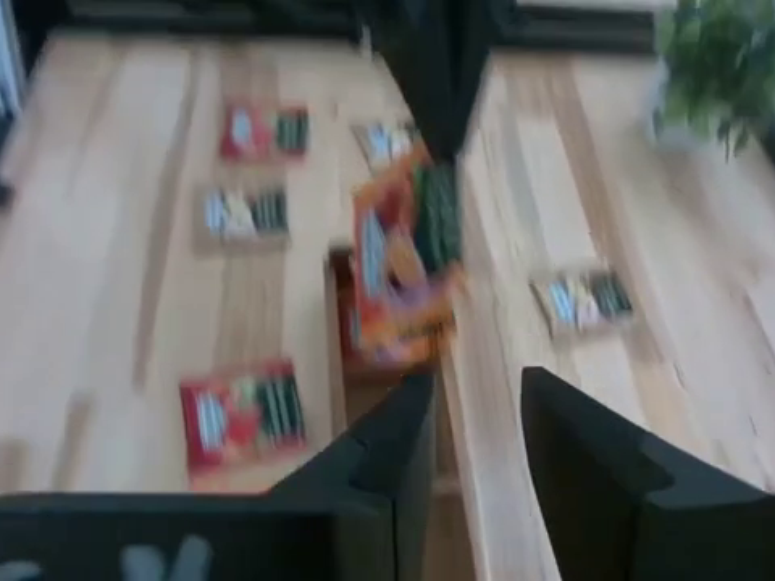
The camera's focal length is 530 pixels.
the red packet @ (401, 265) forward separation from the fingertips along the gripper's pointing direction - 79 millimetres
the red packet @ (401, 265) L-R distance from jaws - left: 20 millimetres
